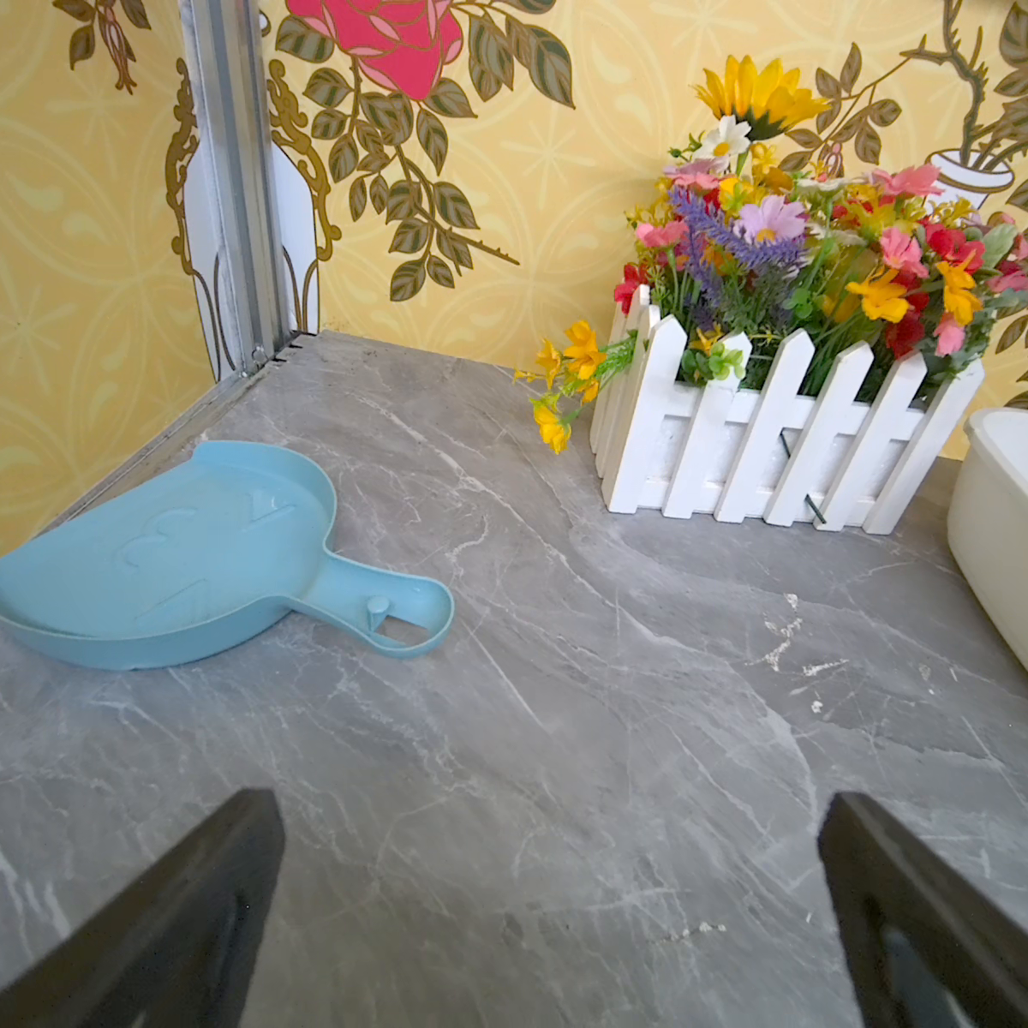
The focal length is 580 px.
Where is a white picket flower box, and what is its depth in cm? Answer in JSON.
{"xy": [721, 451], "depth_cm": 34.9}
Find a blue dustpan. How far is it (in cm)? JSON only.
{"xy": [151, 583], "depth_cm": 26.4}
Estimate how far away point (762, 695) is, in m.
0.27
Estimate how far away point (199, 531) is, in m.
0.29
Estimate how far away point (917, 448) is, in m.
0.35
